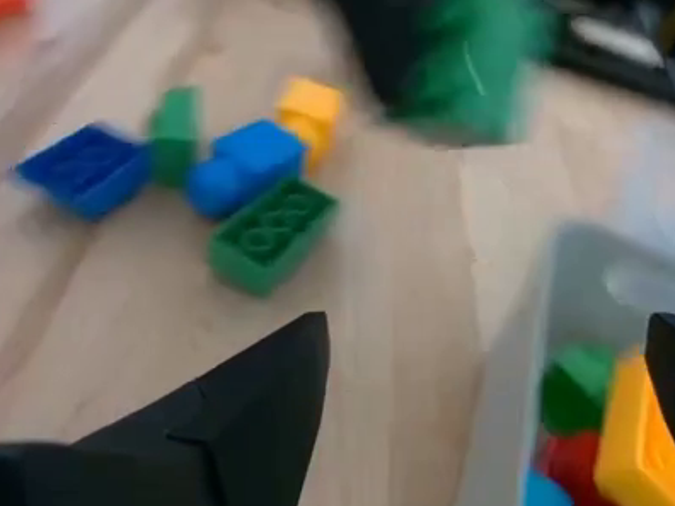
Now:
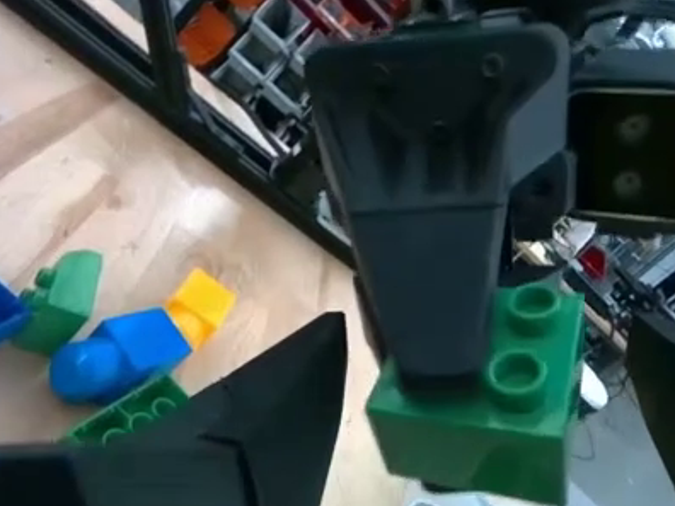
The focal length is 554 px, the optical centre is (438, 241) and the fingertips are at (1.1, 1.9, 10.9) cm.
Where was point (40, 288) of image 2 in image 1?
[154, 128]
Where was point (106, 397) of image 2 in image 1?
[241, 204]
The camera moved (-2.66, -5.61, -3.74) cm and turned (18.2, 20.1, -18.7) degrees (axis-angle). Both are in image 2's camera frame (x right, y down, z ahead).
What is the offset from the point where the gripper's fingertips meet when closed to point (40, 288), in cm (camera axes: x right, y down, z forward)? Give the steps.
Match in image 1: (154, 128)
Lens distortion: small
Corrected for the turn = (154, 128) rotated by (-18.2, -20.1, 18.7) degrees = (-93, 157)
Parallax in x = -93 − 40 = -133 px
Pixels from centre = -93 − 438 = -531 px
Depth = (focal length × move right − pixels from centre × move ahead) / parallax = (554 × (-2.66) − (-531) × (-3.74)) / (-133) = (-1473.64 − 1985.94) / (-133) = -3459.58 / (-133) = 26.0 cm
Right of the camera ≈ -18.9 cm
Down from the camera ≈ 2.2 cm
Offset = (right, down, depth) − fingertips = (-18.9, 2.2, 26.0) − (1.1, 1.9, 10.9) = (-20.0, 0.3, 15.1) cm
Would closing now pinch that exact spot? no
